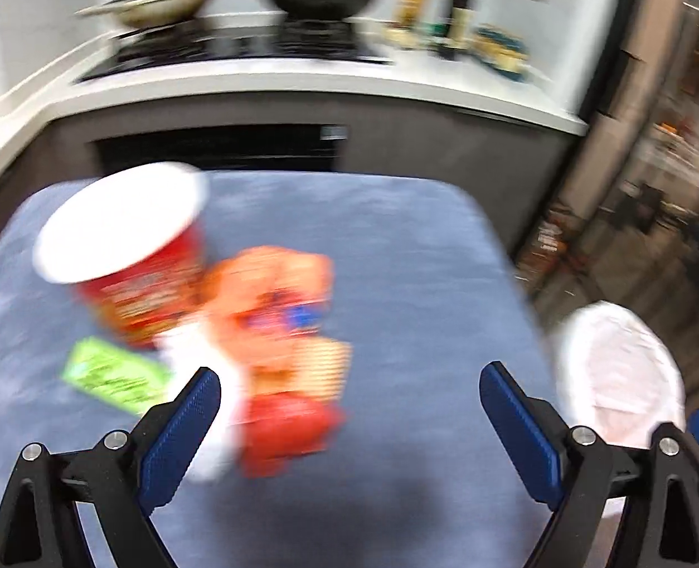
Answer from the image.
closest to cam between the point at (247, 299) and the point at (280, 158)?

The point at (247, 299).

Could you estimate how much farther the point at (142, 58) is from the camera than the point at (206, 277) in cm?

Approx. 26.4 cm.

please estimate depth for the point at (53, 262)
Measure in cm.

Approx. 17.4 cm.

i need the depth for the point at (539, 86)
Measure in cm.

Approx. 80.4 cm.

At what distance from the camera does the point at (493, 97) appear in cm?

Approx. 64.3 cm.

